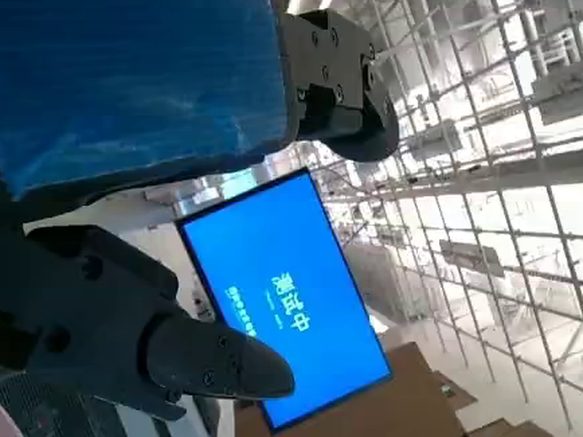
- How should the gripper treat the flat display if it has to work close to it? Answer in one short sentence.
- Move slowly and avoid pressing or scraping the hard fingers against its face.
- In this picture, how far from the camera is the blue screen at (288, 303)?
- Roughly 1.36 m.
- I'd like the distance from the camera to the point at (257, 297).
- Roughly 1.35 m.
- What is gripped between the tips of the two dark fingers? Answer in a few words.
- Nothing that can be seen
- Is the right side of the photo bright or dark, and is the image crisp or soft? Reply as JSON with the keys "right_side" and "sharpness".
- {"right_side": "bright", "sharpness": "soft"}
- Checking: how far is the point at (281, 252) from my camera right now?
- Roughly 1.37 m.
